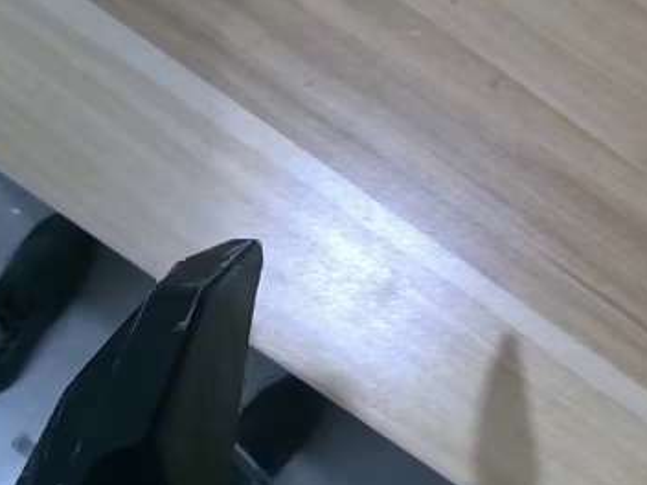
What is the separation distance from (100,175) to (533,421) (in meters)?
0.14

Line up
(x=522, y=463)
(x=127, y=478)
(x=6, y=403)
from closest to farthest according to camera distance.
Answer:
(x=127, y=478)
(x=522, y=463)
(x=6, y=403)

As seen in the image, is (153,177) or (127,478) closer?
(127,478)

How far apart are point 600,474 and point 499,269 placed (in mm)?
62

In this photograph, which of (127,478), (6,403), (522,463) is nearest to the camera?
(127,478)

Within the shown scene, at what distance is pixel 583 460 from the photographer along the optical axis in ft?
0.63

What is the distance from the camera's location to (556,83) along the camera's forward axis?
21.1cm

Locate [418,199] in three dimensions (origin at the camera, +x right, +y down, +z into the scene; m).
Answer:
(0.027, -0.013, 0.205)

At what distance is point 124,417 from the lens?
85mm

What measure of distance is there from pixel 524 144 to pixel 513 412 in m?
0.08

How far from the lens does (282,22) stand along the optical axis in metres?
0.21

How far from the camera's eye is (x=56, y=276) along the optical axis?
73.7cm

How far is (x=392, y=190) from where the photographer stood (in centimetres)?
20.5

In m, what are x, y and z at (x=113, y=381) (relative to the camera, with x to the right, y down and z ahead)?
(-0.025, 0.016, 0.091)

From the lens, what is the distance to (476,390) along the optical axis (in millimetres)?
195

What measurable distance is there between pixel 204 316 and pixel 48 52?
14.1 cm

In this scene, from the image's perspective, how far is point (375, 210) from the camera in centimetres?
20.4

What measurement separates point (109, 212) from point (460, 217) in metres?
0.10

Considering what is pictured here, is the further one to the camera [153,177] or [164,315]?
[153,177]

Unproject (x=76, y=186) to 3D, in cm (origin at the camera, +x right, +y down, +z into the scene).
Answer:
(-6.6, -1.5, 20.6)

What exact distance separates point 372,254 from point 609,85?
0.291 feet

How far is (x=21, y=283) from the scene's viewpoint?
0.72 metres
